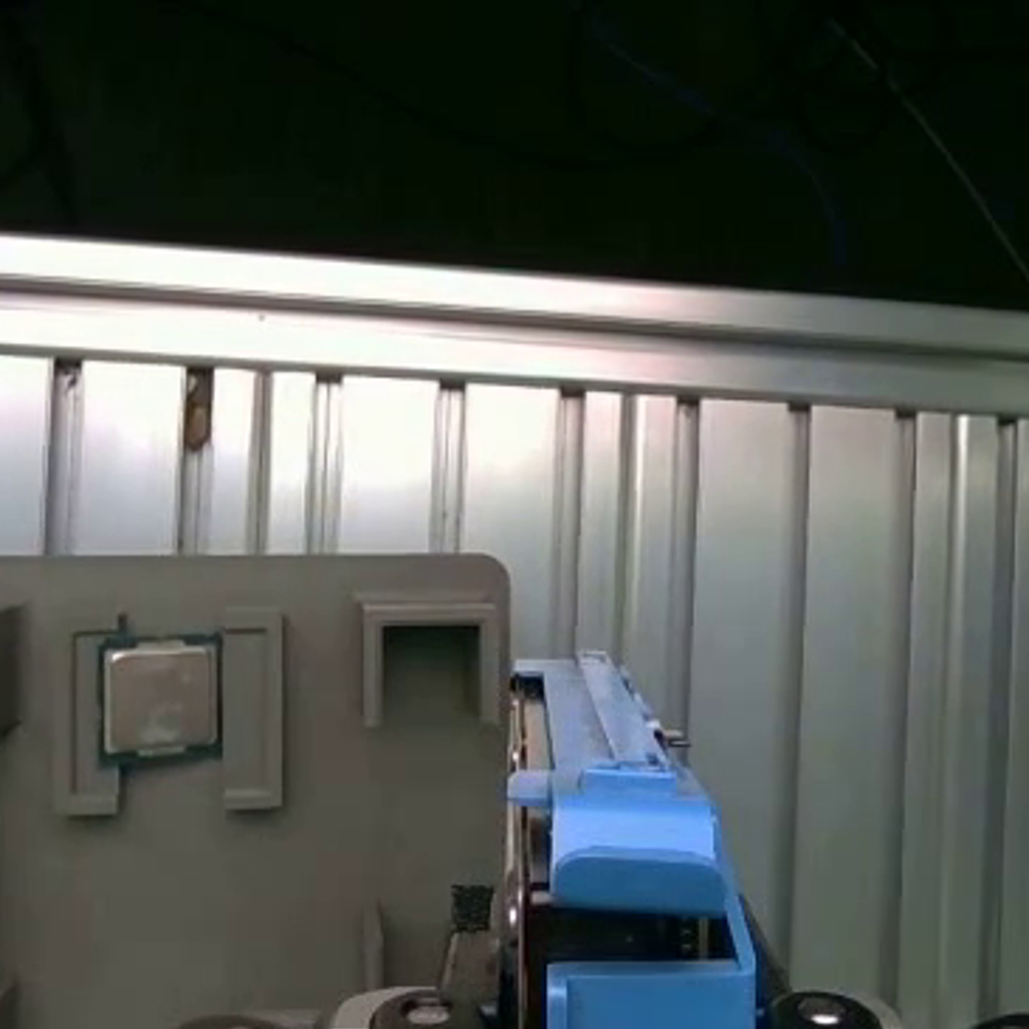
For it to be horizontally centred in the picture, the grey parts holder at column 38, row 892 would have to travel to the right.
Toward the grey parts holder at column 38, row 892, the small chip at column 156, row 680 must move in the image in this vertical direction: down.
